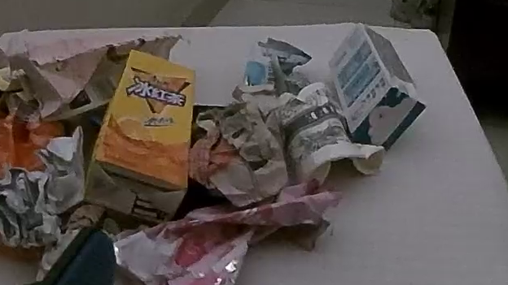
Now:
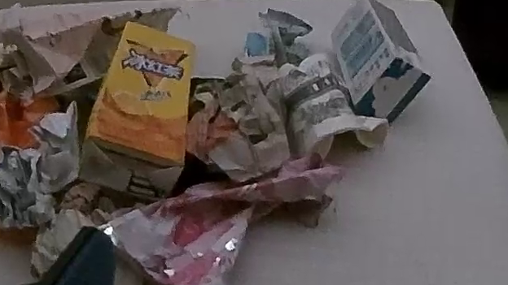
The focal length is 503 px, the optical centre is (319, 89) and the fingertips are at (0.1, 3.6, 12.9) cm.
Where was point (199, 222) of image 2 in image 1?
[200, 243]
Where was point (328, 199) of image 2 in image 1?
[325, 223]
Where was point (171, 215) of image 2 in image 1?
[173, 237]
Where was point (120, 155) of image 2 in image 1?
[125, 178]
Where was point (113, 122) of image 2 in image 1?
[118, 146]
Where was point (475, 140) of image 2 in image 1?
[468, 166]
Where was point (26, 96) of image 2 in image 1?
[32, 119]
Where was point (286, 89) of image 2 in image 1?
[285, 117]
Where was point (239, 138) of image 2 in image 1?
[240, 164]
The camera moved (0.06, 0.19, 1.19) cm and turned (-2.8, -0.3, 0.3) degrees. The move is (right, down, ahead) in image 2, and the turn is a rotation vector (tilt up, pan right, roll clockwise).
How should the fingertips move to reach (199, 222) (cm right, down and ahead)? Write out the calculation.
Same point in image 1: (200, 243)
Lens distortion: too large to triangulate
Depth ≈ 26.8 cm
Right of the camera ≈ -6.7 cm
Down from the camera ≈ 7.4 cm
Offset = (right, down, depth) - fingertips = (-6.7, 7.4, 26.8) - (0.1, 3.6, 12.9) = (-6.8, 3.8, 13.9) cm
Between the fingers? no
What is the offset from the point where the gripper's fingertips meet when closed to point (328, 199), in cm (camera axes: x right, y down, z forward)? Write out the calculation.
Same point in image 1: (325, 223)
Lens distortion: small
Without the rotation = (325, 223) rotated by (2.8, 0.3, -0.3) degrees = (328, 197)
Parallax in y = 197 - 199 = -2 px, too small to triangulate
Depth ≈ 28.4 cm
Right of the camera = (x - centre x) · depth / focal length = (328 - 319) · 28.4 / 503 = 0.5 cm
Down from the camera = (y - centre y) · depth / focal length = (199 - 89) · 28.4 / 503 = 6.2 cm
Offset = (right, down, depth) - fingertips = (0.5, 6.2, 28.4) - (0.1, 3.6, 12.9) = (0.4, 2.6, 15.5) cm
Between the fingers? no
